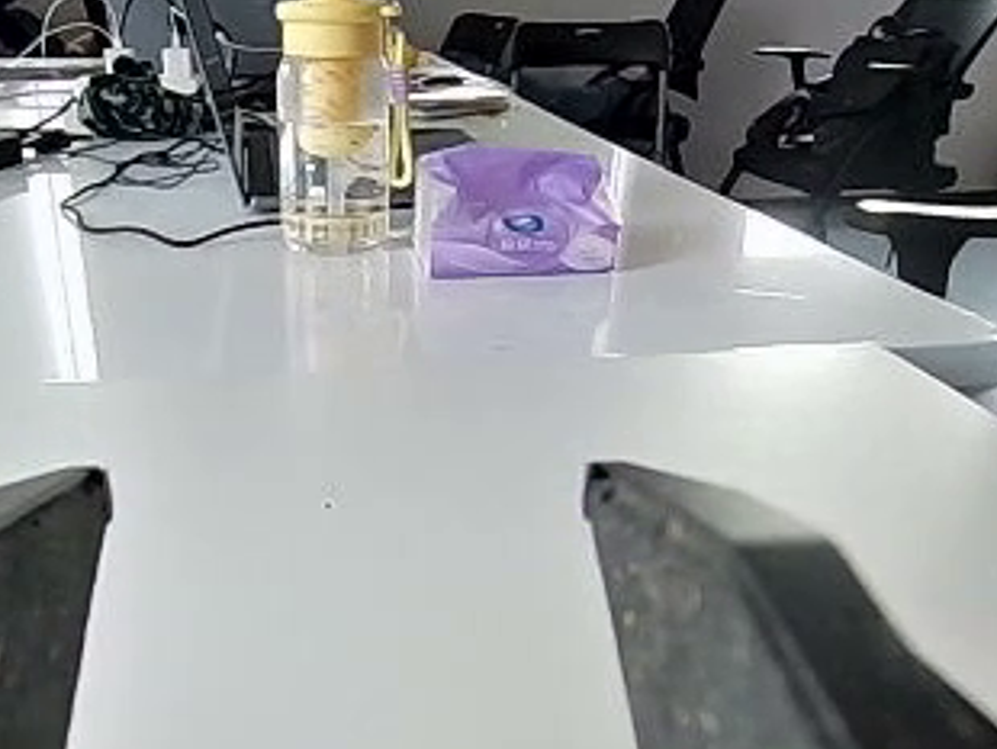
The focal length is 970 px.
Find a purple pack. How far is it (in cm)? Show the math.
Pixel: (503, 210)
Edges: (416, 212), (615, 212)
Span in pixels = 615 - 416 = 199 px
Physical span ≈ 12.3 cm
Depth = focal length · physical span / span in pixels = 970 · 12.3 / 199 = 60.0 cm
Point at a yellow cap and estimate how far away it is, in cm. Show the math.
Pixel: (329, 24)
Edges: (287, 1), (368, 1)
Span in pixels = 368 - 287 = 81 px
Physical span ≈ 4.9 cm
Depth = focal length · physical span / span in pixels = 970 · 4.9 / 81 = 58.7 cm
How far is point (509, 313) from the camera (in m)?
0.55
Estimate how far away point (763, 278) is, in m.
0.59
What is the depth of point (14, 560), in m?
0.08
